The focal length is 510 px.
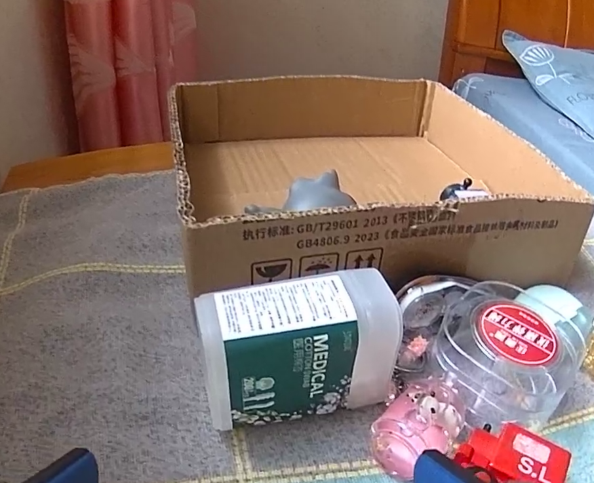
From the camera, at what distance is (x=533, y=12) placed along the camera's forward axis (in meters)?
1.228

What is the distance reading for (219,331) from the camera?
0.192 m

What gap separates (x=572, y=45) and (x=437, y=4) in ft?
1.388

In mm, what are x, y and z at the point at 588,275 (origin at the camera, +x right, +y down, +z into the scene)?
(228, 17, 349)

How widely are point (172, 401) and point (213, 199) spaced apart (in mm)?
166

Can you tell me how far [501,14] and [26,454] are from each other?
56.70 inches

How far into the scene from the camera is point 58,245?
32.8 cm

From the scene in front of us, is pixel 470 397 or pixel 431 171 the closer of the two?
pixel 470 397

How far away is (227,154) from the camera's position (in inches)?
16.98

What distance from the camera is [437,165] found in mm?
443

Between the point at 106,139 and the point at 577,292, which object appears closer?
the point at 577,292

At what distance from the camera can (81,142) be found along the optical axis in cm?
73.1

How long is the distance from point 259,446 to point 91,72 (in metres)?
0.620

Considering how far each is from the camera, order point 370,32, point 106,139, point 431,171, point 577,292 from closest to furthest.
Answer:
point 577,292 → point 431,171 → point 106,139 → point 370,32

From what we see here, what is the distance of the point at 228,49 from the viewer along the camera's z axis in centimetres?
133.3

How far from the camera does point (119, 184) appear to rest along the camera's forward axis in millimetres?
400

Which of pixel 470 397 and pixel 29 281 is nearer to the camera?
pixel 470 397

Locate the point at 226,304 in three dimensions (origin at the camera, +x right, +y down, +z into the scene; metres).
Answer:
(-0.028, 0.025, 0.203)

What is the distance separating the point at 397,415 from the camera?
0.203m

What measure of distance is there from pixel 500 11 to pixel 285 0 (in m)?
0.586

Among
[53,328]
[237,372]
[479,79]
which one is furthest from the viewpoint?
[479,79]

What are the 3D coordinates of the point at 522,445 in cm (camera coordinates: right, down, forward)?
(10.0, 8.3, 19.1)

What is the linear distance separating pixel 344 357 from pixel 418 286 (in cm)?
7.8
